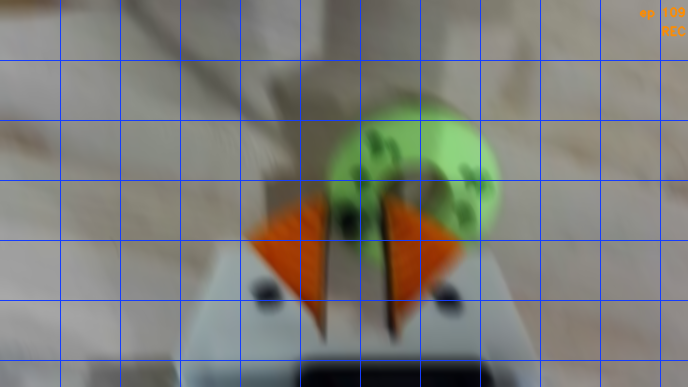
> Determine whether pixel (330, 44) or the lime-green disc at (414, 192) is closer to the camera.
Pixel (330, 44).
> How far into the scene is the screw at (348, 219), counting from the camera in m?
About 0.207 meters.
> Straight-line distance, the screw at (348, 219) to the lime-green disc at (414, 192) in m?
About 0.040 meters.
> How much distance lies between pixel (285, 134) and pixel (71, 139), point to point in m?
About 0.108 meters.
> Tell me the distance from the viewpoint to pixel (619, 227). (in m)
About 0.233 meters.
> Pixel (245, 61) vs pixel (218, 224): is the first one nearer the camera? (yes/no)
Yes.
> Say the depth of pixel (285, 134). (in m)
About 0.203 meters.
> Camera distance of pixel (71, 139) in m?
About 0.199 meters.
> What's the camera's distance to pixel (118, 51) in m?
About 0.183 meters.
